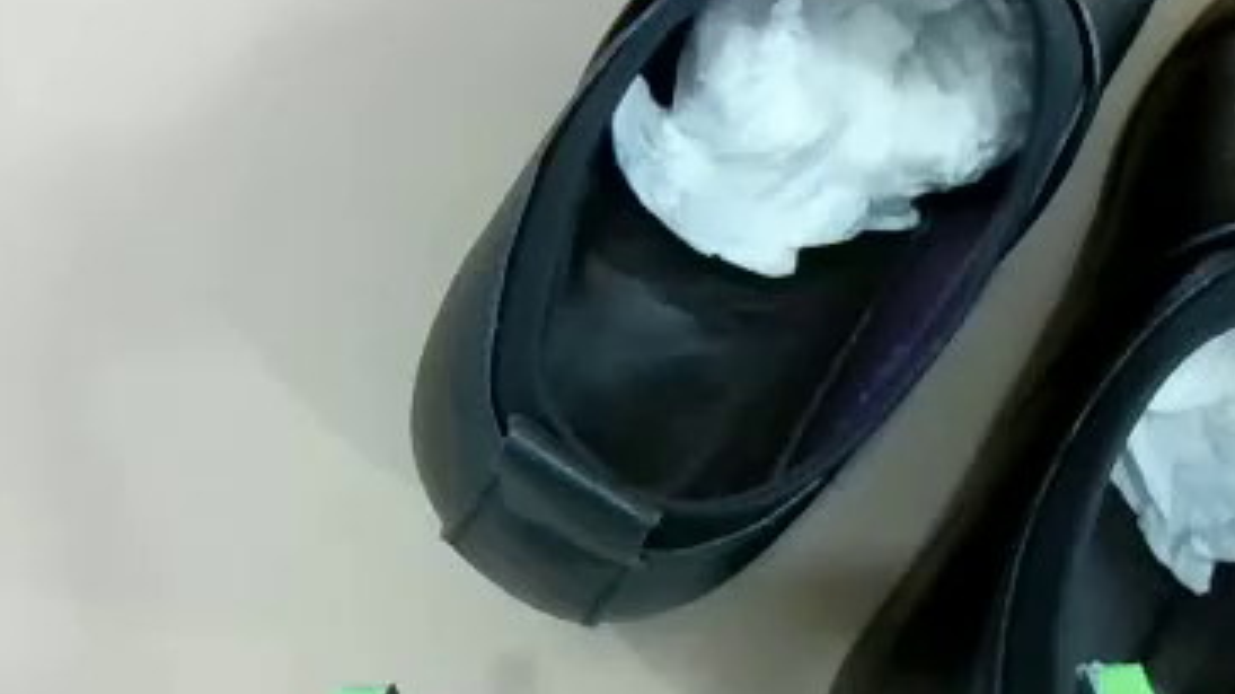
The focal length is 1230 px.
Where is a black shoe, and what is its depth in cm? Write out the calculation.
Pixel: (634, 404)
Edges: (628, 9), (1000, 256)
Size in the image = √((1000 − 628)² + (256 − 9)²) = 447 px
Actual size ≈ 7.2 cm
Depth = focal length × actual size / size in the image = 1230 × 7.2 / 447 = 19.8 cm
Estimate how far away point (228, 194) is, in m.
0.256
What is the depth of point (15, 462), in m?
0.239
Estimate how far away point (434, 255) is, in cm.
26.1
